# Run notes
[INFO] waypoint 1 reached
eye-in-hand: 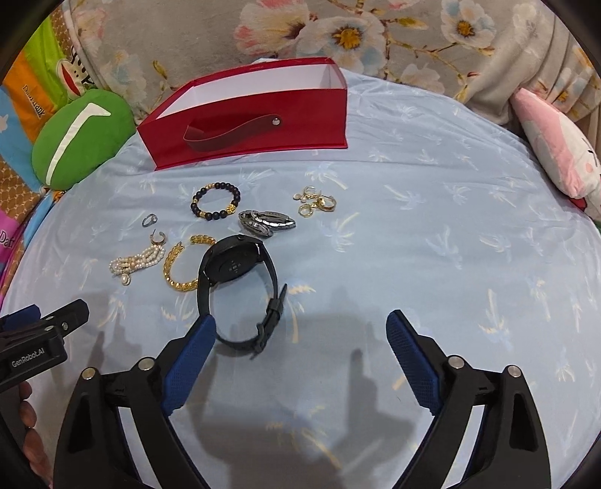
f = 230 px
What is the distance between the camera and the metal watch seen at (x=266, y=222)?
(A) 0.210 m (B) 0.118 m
(A)
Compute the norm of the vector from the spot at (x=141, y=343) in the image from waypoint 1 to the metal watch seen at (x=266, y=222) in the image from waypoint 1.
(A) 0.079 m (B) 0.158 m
(B)
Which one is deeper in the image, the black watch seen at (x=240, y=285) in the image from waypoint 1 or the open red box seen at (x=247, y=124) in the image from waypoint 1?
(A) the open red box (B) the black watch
(A)
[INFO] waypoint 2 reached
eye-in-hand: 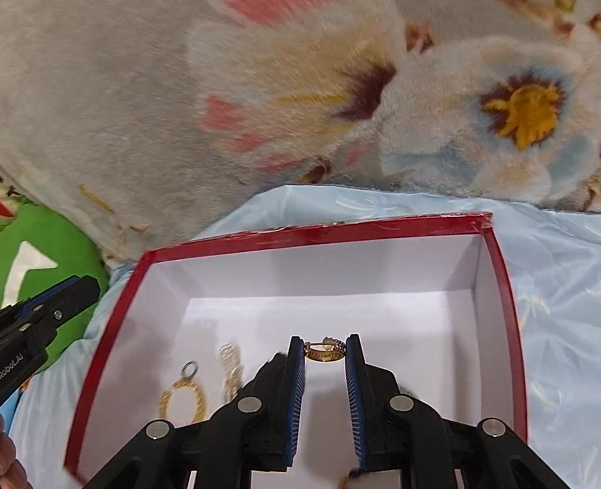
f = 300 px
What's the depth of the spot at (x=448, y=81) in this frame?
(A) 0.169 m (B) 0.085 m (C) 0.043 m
(A)
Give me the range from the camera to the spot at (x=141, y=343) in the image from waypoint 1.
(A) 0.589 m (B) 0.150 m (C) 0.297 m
(B)
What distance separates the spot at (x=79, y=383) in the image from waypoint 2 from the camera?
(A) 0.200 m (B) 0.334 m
(B)
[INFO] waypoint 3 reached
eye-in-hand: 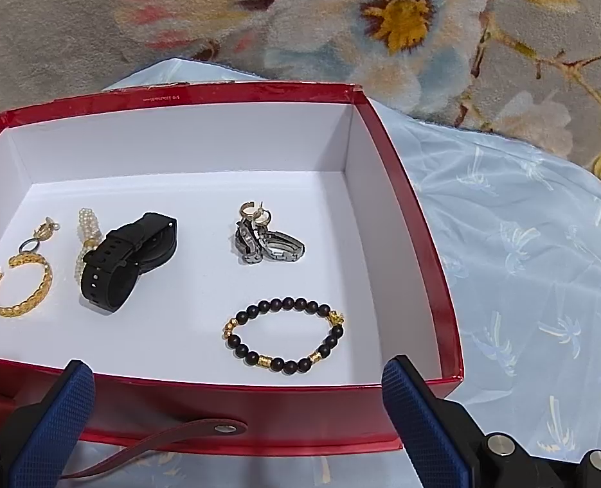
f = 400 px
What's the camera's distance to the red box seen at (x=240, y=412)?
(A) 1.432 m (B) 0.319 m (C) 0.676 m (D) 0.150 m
(D)
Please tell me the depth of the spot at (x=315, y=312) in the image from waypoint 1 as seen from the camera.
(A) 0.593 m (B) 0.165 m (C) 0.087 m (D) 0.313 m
(B)
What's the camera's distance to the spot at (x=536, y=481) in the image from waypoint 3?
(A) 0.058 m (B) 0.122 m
(A)
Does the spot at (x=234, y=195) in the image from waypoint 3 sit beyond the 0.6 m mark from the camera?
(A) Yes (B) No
(B)
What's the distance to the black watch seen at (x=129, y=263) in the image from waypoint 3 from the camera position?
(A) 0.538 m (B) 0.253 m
(B)
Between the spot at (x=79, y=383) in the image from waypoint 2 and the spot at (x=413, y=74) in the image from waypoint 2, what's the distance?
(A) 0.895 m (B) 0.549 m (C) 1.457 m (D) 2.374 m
(B)
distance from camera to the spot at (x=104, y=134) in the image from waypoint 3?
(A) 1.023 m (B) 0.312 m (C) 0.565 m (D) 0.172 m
(B)
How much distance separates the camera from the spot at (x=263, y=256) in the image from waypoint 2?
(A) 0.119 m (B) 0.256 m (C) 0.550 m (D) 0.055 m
(B)
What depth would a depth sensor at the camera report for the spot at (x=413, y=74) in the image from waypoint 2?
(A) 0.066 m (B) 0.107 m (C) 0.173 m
(C)
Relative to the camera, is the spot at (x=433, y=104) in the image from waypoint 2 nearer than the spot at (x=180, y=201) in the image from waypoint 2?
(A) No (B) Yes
(B)
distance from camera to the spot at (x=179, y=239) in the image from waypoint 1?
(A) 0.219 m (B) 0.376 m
(A)
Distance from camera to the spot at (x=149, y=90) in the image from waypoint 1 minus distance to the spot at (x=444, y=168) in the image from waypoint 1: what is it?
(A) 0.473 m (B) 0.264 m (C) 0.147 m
(C)
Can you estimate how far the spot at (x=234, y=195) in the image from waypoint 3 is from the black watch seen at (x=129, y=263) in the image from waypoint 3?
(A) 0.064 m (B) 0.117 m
(B)
